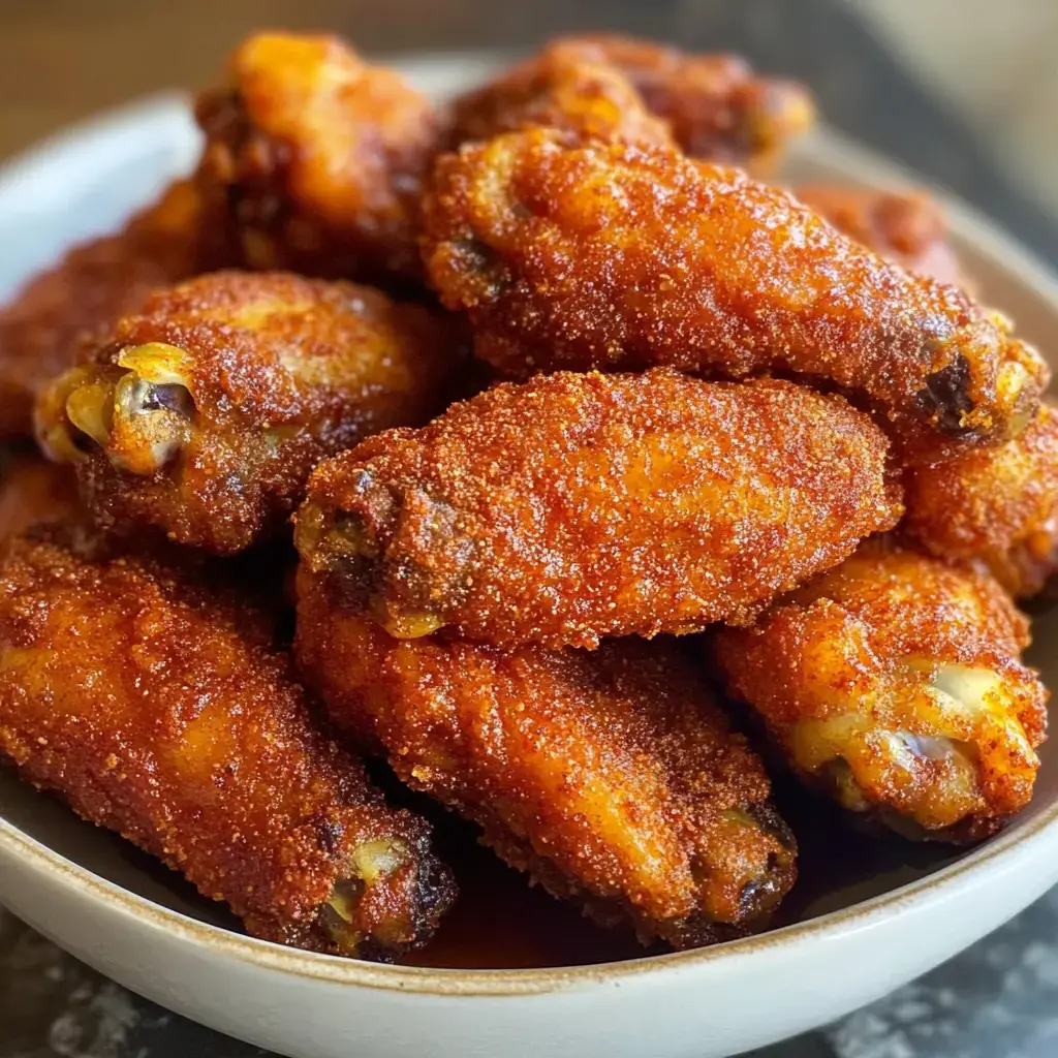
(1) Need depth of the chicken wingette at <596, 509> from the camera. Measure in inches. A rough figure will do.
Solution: Roughly 10 in.
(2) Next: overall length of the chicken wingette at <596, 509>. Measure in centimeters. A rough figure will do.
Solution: 8 cm.
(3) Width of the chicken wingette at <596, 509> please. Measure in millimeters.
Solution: My estimate is 36 mm.
